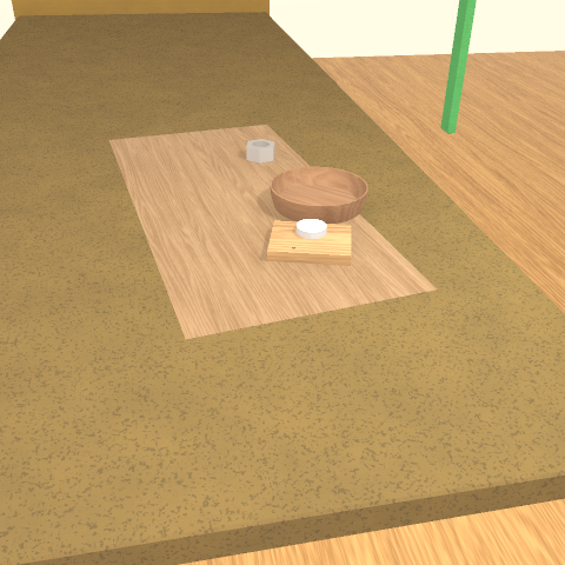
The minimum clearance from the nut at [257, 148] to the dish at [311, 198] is 4 inches.
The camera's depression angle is 32°.
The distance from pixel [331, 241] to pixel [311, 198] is 5 inches.
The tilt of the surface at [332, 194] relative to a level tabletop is 0°.
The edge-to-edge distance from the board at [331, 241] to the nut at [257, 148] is 8 inches.
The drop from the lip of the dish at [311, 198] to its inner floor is 1 inch.
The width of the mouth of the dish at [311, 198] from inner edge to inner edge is 5 inches.
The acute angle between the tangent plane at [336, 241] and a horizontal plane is 0°.
